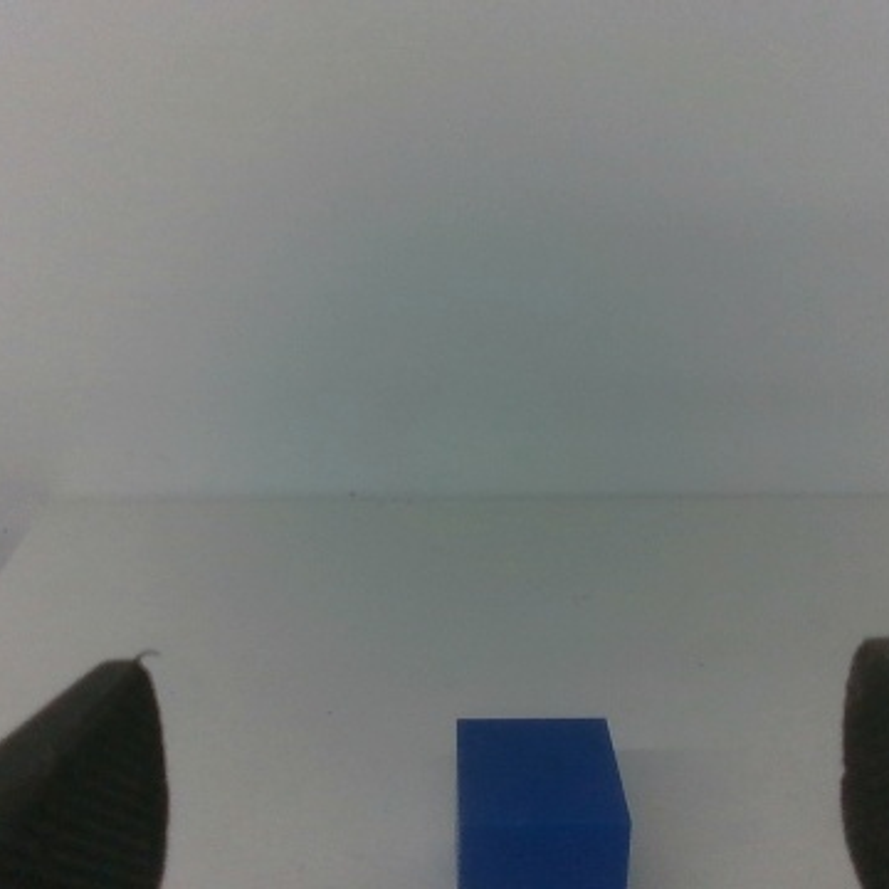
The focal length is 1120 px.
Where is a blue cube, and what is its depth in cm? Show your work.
Location: (542, 798)
Endpoints: (460, 803), (626, 803)
Span in pixels = 626 - 460 = 166 px
Actual span ~ 4.9 cm
Distance from the camera = focal length * actual span / span in pixels = 1120 * 4.9 / 166 = 33.1 cm
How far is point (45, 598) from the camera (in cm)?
54.5
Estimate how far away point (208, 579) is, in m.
0.56
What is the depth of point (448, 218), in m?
0.59
